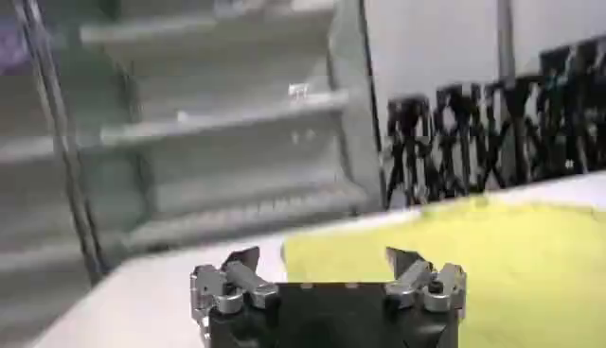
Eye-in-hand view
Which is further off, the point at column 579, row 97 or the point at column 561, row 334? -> In this photo, of the point at column 579, row 97 and the point at column 561, row 334, the more distant one is the point at column 579, row 97.
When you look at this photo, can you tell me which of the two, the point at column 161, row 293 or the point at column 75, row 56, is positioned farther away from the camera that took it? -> Between the point at column 161, row 293 and the point at column 75, row 56, the one lying at greater depth is the point at column 75, row 56.
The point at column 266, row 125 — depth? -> The depth of the point at column 266, row 125 is 1427 mm.
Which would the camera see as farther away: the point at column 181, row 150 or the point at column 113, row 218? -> Comparing the point at column 113, row 218 and the point at column 181, row 150, the more distant object is the point at column 181, row 150.
